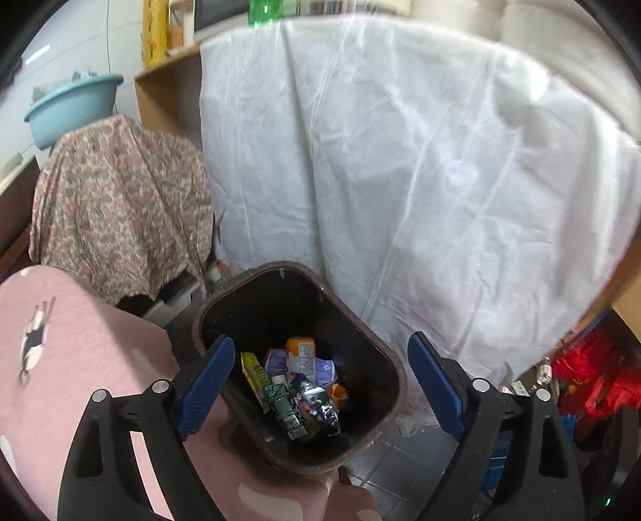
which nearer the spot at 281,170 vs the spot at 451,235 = spot at 451,235
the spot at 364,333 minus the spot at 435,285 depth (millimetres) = 57
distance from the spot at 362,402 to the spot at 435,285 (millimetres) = 305
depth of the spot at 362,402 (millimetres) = 436
